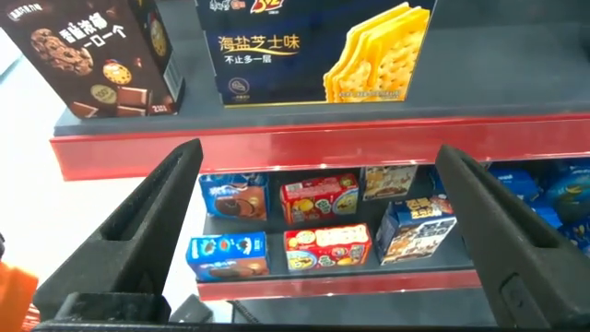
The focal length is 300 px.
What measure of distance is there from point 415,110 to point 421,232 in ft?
1.00

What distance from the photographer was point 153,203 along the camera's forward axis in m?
0.09

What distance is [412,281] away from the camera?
57.0cm

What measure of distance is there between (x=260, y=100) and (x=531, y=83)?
0.25m

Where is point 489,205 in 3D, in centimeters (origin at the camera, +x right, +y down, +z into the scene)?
(5.8, 1.1, 9.0)

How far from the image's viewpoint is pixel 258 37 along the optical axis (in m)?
0.21

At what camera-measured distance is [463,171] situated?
0.10 m

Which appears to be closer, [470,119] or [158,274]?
[158,274]

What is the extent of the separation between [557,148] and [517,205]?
0.801ft

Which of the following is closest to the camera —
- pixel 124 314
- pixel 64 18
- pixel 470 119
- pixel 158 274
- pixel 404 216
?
pixel 124 314

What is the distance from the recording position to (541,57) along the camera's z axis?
308 millimetres

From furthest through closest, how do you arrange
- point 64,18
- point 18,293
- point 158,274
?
point 18,293 → point 64,18 → point 158,274

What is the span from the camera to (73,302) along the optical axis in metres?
0.06

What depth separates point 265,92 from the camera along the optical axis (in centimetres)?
25.1

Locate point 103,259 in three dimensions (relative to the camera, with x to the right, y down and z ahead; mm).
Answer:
(-46, 22, 72)

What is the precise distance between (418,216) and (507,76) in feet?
0.79

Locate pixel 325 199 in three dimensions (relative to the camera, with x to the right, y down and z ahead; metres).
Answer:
(0.058, 0.059, 0.586)

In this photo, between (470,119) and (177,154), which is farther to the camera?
(470,119)

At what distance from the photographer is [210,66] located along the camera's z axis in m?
0.30

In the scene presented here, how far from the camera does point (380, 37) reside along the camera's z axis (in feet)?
0.70

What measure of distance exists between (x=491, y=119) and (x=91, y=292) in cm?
28.8

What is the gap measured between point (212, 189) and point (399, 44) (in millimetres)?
468

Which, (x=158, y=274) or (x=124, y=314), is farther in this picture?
(x=158, y=274)
